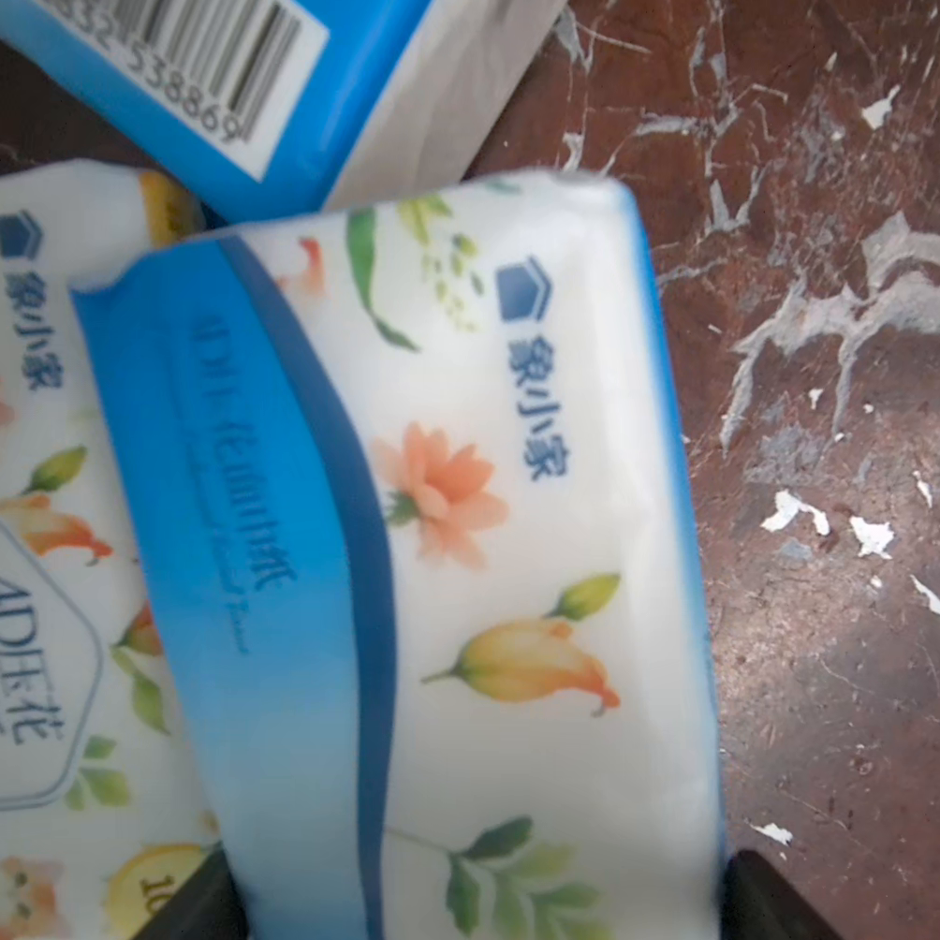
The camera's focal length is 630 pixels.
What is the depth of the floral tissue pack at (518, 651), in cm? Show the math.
True size ≈ 6.7 cm
Opposite edges: (186, 716), (704, 616)
Size in the image = √((704 - 186)² + (716 - 616)²) = 528 px
Depth = focal length · true size / size in the image = 630 · 6.7 / 528 = 8.0 cm
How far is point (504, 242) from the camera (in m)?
0.066
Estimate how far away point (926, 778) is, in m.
0.176
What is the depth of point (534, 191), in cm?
6.6
